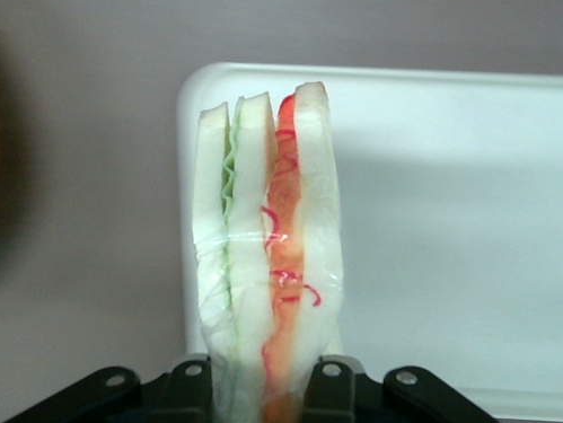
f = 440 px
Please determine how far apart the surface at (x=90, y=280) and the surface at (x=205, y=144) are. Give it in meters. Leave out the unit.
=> 0.246
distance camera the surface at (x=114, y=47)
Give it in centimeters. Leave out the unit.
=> 30.5
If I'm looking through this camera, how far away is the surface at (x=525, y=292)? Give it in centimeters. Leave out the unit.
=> 32.3
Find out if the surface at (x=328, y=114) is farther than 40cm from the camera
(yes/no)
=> no
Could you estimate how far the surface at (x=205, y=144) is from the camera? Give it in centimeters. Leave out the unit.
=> 16.1
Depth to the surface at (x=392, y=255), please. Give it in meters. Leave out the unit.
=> 0.326
